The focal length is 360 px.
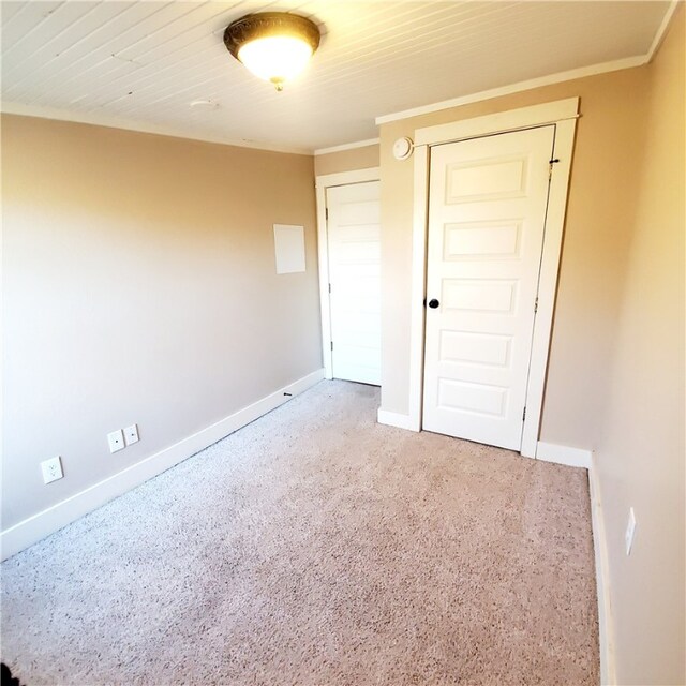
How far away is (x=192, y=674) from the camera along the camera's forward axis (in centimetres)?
127

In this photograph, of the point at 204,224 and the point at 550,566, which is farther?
the point at 204,224

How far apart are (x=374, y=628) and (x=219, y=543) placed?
865 mm

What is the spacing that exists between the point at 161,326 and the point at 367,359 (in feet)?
6.48

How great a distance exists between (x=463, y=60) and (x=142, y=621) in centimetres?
276

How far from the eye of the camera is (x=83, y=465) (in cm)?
207

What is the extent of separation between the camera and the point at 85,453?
6.82ft

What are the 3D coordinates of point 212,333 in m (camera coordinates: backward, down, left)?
(-2.71, -0.07, 0.97)

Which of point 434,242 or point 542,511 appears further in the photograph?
point 434,242

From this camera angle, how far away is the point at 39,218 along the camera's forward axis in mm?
1806

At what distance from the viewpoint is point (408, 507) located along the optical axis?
6.65ft

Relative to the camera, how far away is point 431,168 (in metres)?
2.33

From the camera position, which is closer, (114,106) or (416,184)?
(114,106)

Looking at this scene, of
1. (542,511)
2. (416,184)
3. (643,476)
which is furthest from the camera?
(416,184)

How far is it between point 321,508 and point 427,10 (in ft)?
7.41

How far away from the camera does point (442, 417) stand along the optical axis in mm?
2711

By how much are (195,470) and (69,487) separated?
685mm

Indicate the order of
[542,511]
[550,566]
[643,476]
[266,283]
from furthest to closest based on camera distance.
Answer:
[266,283] > [542,511] > [550,566] > [643,476]

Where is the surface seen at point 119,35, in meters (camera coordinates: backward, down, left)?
(-1.31, -1.10, 0.80)

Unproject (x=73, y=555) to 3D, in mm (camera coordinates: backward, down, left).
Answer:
(-1800, 1051, 1332)

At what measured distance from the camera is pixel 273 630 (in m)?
1.40

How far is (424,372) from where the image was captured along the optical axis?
8.82 ft

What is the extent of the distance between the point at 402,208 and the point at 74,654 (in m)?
2.74
